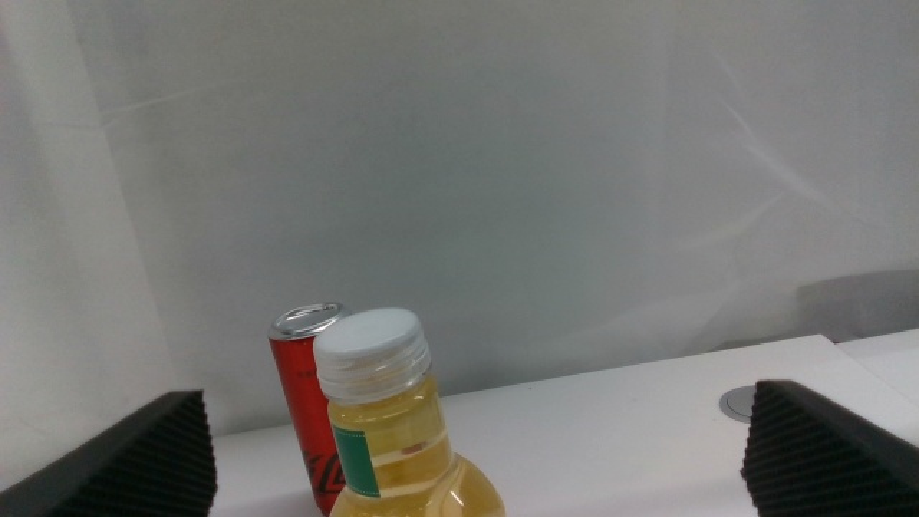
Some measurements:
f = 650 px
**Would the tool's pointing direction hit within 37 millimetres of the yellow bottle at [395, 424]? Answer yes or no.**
no

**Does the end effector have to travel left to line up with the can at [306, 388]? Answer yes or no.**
yes

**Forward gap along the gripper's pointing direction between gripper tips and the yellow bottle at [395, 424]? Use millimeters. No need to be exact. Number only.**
84

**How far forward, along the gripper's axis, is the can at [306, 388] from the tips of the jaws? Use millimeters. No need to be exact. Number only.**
273

